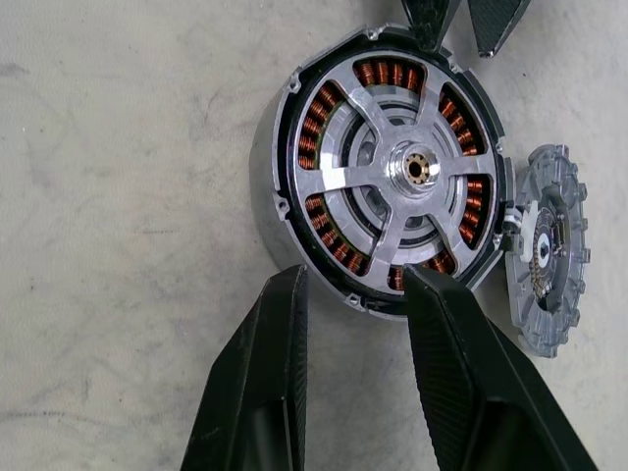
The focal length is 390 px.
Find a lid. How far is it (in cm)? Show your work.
Location: (548, 254)
Edges: (548, 145), (548, 356)
Size in the image = 356 - 145 = 211 px
Real size ≈ 8.7 cm
Depth = focal length * real size / size in the image = 390 * 8.7 / 211 = 16.1 cm
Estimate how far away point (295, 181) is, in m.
0.110
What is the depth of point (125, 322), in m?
0.103
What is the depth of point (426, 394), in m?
0.079
